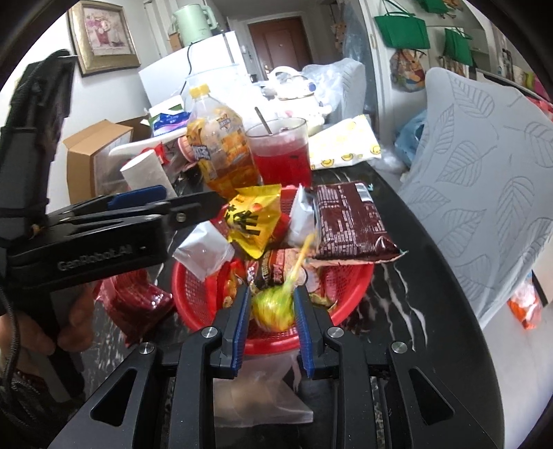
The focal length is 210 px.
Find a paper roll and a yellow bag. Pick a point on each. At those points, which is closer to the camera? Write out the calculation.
Paper roll: at (142, 172), depth: about 29.1 cm
Yellow bag: at (252, 216), depth: about 19.2 cm
Compare the depths: 19.2 < 29.1
Closer: yellow bag
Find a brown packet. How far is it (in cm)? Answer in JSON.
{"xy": [352, 236], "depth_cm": 13.1}
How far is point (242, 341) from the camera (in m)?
0.081
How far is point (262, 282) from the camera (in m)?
0.163
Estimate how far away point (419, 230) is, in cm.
21.7
